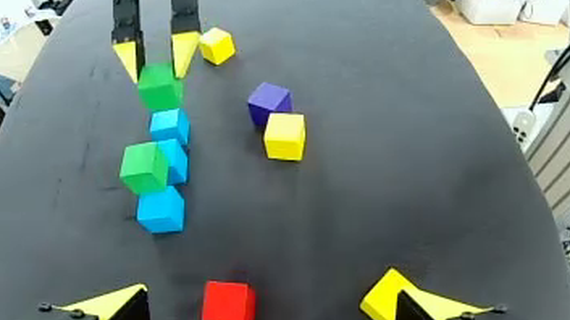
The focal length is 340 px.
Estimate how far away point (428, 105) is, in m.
0.322
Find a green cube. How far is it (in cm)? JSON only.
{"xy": [146, 167], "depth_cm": 25.3}
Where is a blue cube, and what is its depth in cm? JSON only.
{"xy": [160, 209], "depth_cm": 26.6}
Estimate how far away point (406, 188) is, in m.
0.277
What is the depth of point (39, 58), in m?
0.517
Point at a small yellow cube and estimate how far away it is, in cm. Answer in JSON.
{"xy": [285, 128], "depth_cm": 29.2}
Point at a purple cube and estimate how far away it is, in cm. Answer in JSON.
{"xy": [272, 99], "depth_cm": 31.2}
